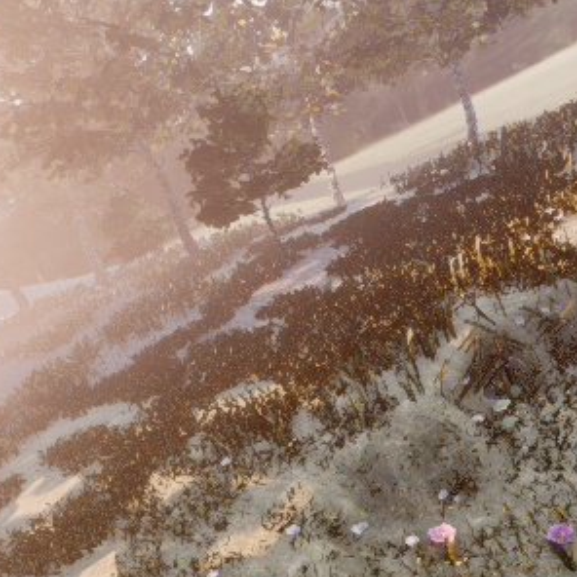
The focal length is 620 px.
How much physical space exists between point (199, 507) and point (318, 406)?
3967 mm

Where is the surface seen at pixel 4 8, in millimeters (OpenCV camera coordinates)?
(-18093, -17373, 40359)

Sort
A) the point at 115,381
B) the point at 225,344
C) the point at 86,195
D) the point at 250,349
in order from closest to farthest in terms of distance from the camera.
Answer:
the point at 250,349 → the point at 225,344 → the point at 115,381 → the point at 86,195

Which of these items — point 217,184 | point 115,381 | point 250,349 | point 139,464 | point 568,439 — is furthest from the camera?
point 217,184

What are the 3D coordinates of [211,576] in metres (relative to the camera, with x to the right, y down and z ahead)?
(-1.33, 4.93, 10.03)

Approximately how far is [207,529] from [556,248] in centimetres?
1213

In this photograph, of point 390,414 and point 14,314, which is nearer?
point 390,414

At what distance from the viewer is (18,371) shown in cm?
4335

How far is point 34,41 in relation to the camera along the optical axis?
46.8 metres

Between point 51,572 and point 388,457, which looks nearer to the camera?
point 388,457

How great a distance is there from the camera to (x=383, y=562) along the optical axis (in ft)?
35.5

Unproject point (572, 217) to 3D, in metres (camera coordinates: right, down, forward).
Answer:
(8.54, -1.99, 20.67)

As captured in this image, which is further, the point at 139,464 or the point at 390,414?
the point at 139,464

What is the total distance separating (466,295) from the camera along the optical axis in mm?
17639

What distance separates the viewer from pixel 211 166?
32092 mm

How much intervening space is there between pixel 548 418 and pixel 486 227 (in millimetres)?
10635

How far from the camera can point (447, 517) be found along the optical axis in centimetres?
1124

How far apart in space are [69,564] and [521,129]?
108 ft

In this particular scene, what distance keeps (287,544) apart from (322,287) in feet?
50.2

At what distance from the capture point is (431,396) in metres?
13.5

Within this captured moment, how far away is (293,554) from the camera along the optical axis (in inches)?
401

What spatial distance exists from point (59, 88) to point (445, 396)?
3315cm

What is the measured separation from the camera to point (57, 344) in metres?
46.7
